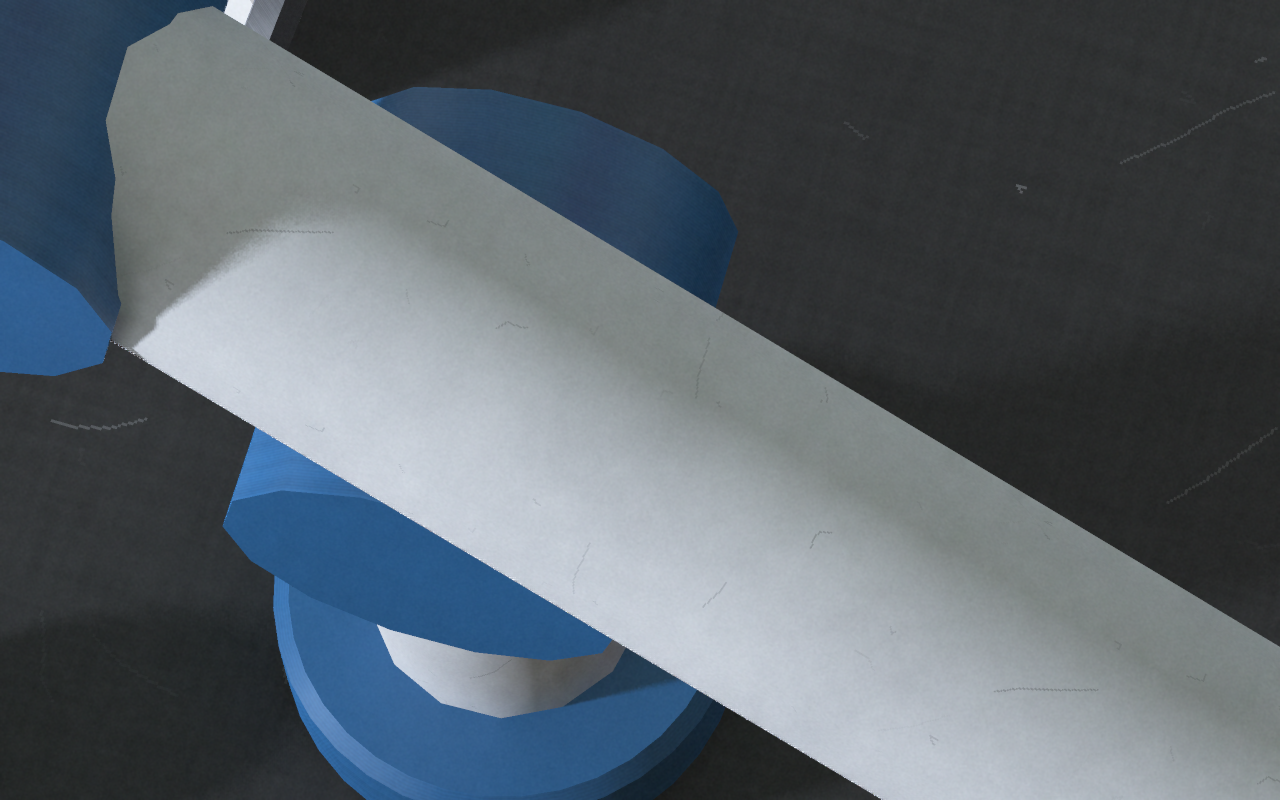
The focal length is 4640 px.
Question: depth from camera for the spot at pixel (384, 614)
Use cm.
Answer: Roughly 100.7 cm.

Question: What depth would a depth sensor at the camera report for the spot at pixel (241, 3)? Use cm.
Answer: 116.6 cm, roughly.

Question: What's the range from the camera to the spot at pixel (1218, 358)? Use cm.
Answer: 117.8 cm, roughly.

